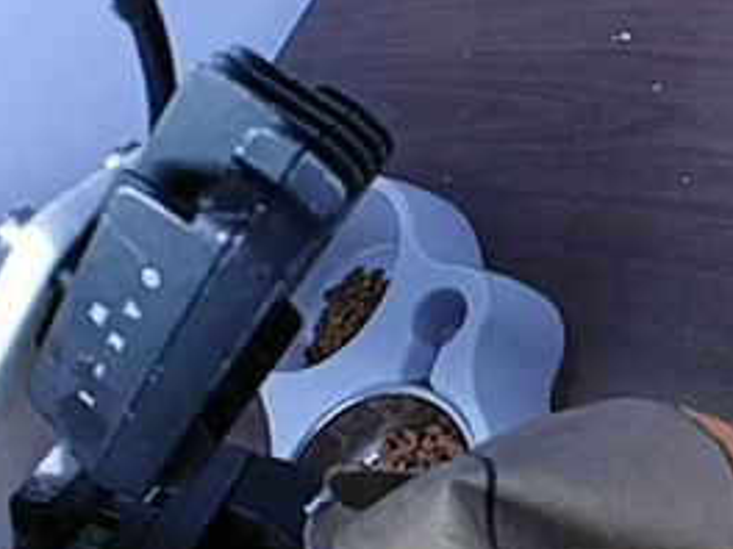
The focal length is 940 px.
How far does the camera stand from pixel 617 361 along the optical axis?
44.7cm

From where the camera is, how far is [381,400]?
46.8cm

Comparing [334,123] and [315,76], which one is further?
[315,76]

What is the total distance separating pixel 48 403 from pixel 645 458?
76mm

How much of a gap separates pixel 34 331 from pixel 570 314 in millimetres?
396

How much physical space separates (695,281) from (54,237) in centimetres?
38.8

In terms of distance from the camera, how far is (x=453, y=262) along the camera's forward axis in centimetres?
51.2

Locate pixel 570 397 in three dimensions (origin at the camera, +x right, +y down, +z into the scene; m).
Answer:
(0.100, 0.061, 0.453)

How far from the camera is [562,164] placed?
0.535 m

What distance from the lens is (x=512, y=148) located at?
1.868ft

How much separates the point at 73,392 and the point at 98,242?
0.067ft

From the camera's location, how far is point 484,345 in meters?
0.442

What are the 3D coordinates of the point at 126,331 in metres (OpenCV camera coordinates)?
(-0.027, 0.006, 0.104)

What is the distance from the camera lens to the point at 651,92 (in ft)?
1.707

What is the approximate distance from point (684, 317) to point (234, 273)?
1.230 feet

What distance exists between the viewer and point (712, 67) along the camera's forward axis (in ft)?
1.641

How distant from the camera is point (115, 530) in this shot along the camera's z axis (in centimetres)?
14.6

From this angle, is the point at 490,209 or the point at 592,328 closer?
the point at 592,328

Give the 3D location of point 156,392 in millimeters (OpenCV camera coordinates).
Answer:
(-24, 13, 107)

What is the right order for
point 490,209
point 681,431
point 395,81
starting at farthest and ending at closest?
point 395,81 > point 490,209 > point 681,431

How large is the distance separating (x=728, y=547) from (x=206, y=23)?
800 millimetres

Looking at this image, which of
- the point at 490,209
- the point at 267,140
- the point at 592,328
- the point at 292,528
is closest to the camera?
the point at 267,140

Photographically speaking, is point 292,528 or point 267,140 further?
point 292,528
